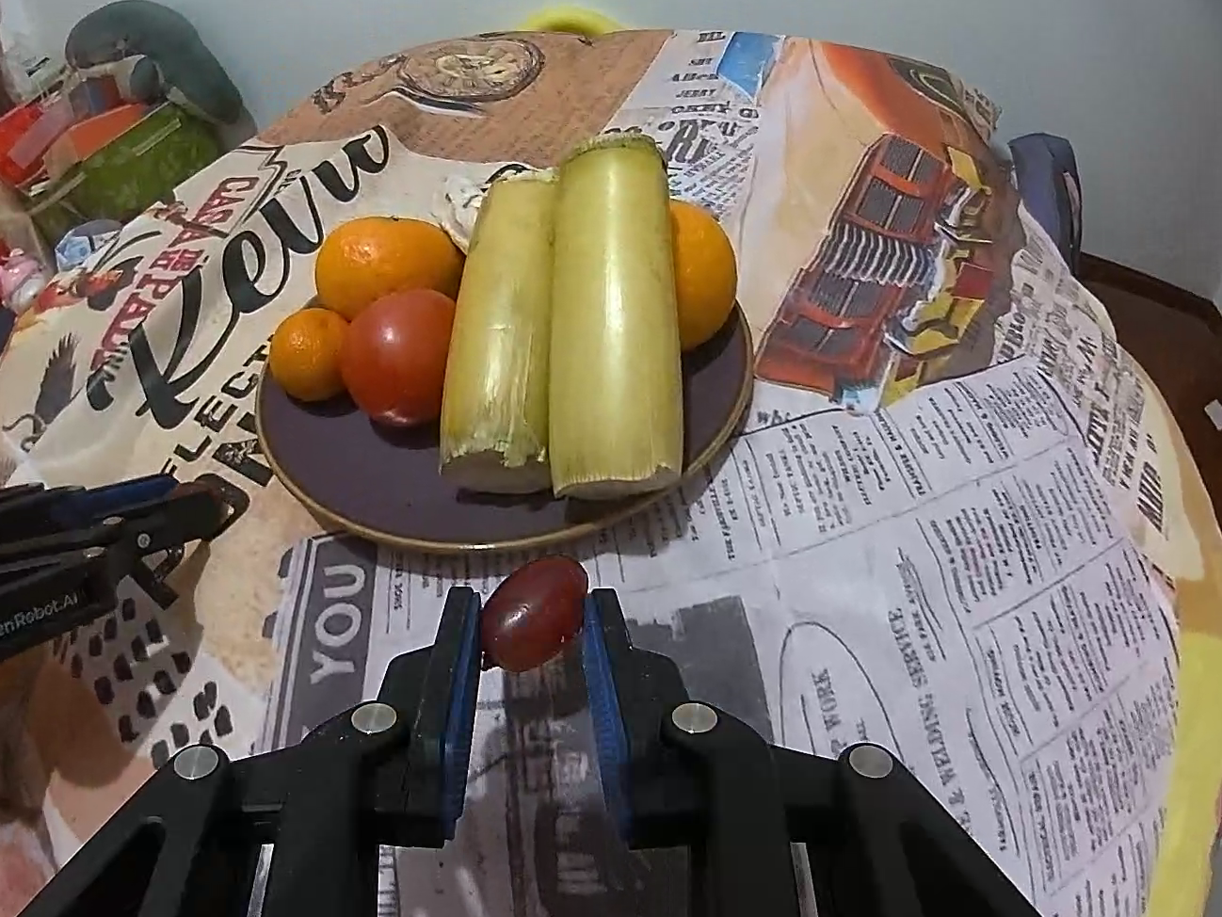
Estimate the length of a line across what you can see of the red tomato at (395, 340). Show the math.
Physical size ≈ 4.6 cm
Endpoints: (384, 423), (403, 291)
Size in the image = √((403 - 384)² + (423 - 291)²) = 133 px
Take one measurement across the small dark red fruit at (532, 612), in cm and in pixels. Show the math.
Physical size ≈ 2.4 cm
Endpoints: (522, 670), (542, 558)
Size in the image = √((542 - 522)² + (670 - 558)²) = 114 px
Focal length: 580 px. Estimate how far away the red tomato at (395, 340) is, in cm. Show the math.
Depth = focal length · physical size / size in the image = 580 · 4.6 / 133 = 20.1 cm
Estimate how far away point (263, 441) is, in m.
0.194
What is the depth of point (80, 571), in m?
0.126
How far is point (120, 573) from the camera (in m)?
0.150
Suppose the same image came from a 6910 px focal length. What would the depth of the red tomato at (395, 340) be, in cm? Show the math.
Depth = focal length · physical size / size in the image = 6910 · 4.6 / 133 = 239.0 cm
